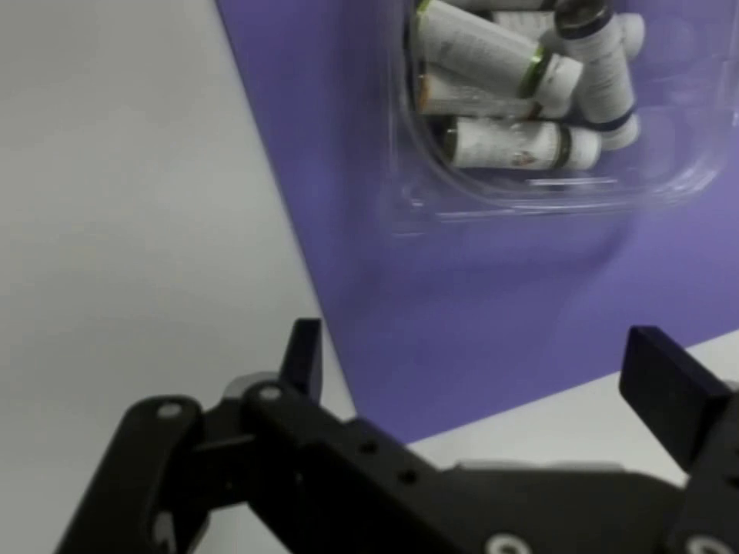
Depth reading at the spot at <11, 371>?
[A] 43.8 cm [B] 12.6 cm [C] 19.1 cm [D] 28.9 cm
-> D
Depth reading at the spot at <83, 198>?
[A] 16.4 cm [B] 27.5 cm [C] 9.8 cm [D] 5.8 cm
-> B
Depth reading at the spot at <499, 201>?
[A] 30.4 cm [B] 14.0 cm [C] 6.4 cm
-> A
Depth reading at the spot at <340, 329>?
[A] 66.6 cm [B] 143.9 cm [C] 30.8 cm [D] 14.2 cm
-> C
Depth reading at the spot at <382, 302>?
[A] 30.7 cm [B] 17.9 cm [C] 10.4 cm [D] 6.0 cm
-> A
Depth reading at the spot at <628, 169>?
[A] 31.0 cm [B] 53.7 cm [C] 161.0 cm [D] 93.0 cm
-> A
How far is the spot at <717, 156> from me, looking through this camera?
[A] 15.1 cm [B] 31.7 cm
-> B
